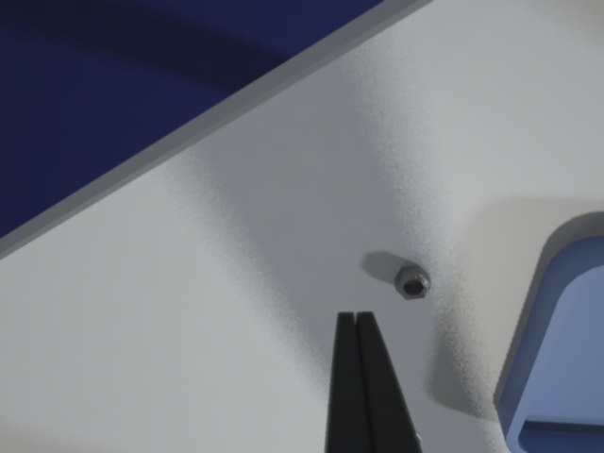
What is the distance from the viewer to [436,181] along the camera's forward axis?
201 mm

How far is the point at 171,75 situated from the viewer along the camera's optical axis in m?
0.992

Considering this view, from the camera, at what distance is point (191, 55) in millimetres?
968

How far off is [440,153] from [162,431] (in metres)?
0.217

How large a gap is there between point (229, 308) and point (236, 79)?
0.812m

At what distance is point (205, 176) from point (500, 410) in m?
0.185

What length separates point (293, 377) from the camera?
0.267 m

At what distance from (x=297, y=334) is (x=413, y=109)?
119 mm

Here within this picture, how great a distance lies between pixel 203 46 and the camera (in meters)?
0.958

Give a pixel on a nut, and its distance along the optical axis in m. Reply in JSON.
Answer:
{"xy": [412, 289], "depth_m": 0.227}

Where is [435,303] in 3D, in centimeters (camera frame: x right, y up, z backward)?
(5.9, -3.4, -23.4)

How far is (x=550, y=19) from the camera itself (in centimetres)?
16.6

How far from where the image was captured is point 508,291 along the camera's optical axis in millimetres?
228

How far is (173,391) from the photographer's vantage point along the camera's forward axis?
27.8 cm

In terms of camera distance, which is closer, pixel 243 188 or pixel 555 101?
pixel 555 101

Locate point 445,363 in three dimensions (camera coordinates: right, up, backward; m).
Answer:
(0.069, -0.066, -0.255)

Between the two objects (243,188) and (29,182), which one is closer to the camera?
(243,188)

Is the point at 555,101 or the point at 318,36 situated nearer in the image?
the point at 555,101
